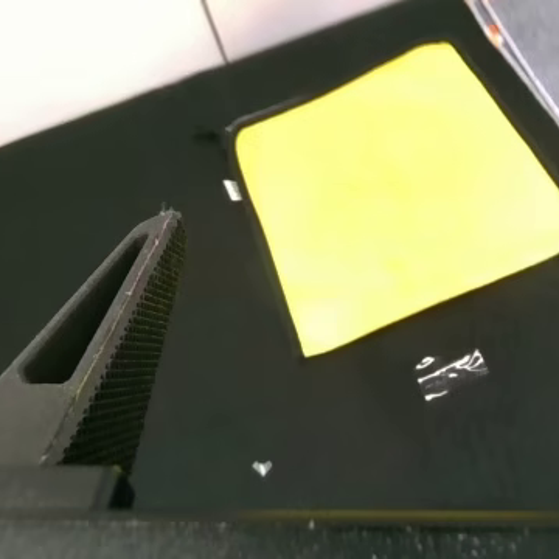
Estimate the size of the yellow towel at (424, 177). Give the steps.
Real size: about 27.9 cm
Endpoints: (267, 243), (521, 137)
Apparent size = sqrt((521 - 267)^2 + (243 - 137)^2) = 275 px
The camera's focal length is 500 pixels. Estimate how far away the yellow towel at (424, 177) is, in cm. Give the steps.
Distance from the camera = focal length * real size / apparent size = 500 * 27.9 / 275 = 50.7 cm
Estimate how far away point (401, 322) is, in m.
0.452
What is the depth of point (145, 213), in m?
0.536
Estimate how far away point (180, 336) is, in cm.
47.6
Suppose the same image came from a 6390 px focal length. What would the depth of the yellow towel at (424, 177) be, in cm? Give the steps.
Distance from the camera = focal length * real size / apparent size = 6390 * 27.9 / 275 = 648.3 cm
